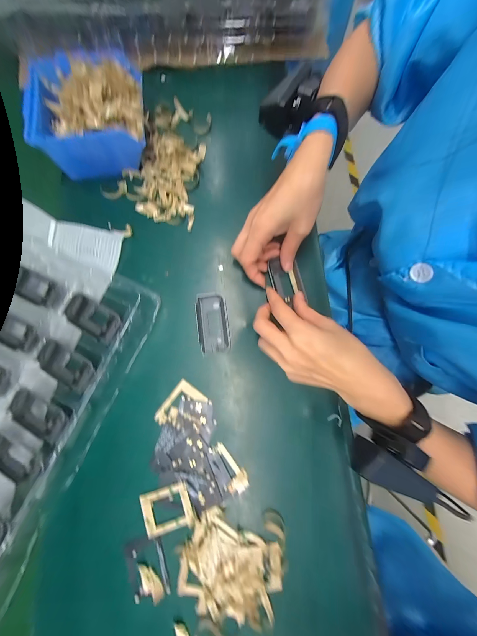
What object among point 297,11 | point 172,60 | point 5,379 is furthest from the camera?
point 172,60

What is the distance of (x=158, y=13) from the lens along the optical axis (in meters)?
0.30

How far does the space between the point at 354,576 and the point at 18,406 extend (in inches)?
16.41

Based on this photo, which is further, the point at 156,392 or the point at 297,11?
the point at 297,11

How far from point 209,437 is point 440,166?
34.5 centimetres

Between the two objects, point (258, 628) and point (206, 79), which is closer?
point (258, 628)

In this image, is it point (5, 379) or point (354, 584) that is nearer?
point (354, 584)

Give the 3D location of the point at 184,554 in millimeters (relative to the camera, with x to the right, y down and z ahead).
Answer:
(-57, 248, 223)

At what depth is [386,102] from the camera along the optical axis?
0.789 ft

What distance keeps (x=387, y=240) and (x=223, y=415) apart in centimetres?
27.5

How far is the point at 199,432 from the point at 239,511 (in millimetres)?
94

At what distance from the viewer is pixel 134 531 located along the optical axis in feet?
0.76

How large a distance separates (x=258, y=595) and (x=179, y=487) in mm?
130

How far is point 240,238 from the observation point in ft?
0.84

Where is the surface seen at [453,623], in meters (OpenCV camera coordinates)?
(0.290, 0.414, 0.287)

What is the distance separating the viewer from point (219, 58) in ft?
1.13

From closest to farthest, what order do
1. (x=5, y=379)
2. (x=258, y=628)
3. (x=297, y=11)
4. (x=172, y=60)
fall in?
(x=258, y=628) < (x=5, y=379) < (x=297, y=11) < (x=172, y=60)

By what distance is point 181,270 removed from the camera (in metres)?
0.29

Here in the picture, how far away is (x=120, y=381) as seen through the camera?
0.834 feet

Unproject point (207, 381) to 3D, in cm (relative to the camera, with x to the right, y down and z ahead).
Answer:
(-3.7, 7.7, 25.7)

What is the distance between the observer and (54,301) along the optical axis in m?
0.27

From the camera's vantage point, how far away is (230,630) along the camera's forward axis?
0.21 m

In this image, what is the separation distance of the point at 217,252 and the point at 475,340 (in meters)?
0.28
